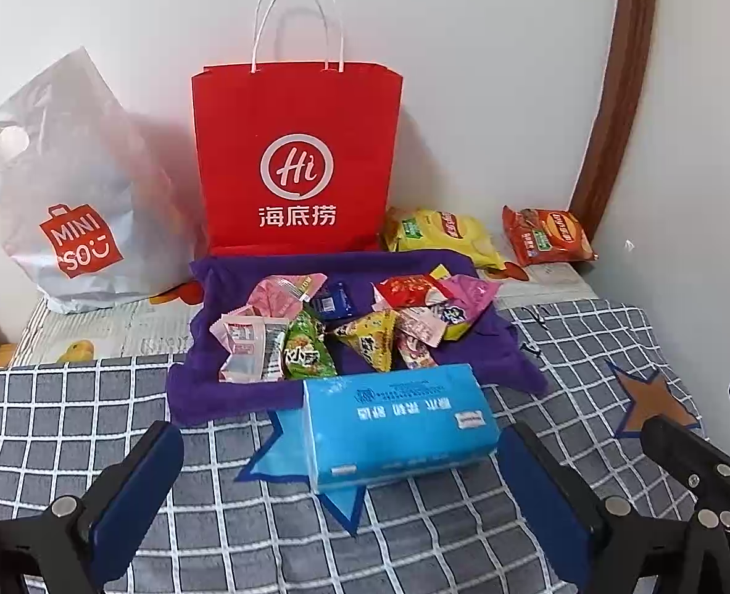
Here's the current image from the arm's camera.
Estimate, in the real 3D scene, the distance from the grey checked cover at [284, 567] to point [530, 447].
approx 0.240 meters
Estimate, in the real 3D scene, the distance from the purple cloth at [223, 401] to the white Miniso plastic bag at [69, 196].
approx 0.277 meters
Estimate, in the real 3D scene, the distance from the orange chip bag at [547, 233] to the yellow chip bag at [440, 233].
approx 0.228 meters
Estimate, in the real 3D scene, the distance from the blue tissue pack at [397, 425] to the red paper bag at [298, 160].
approx 0.307 meters
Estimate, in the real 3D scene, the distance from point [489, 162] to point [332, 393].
approx 0.501 meters
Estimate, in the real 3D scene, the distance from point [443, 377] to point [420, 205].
approx 0.374 meters
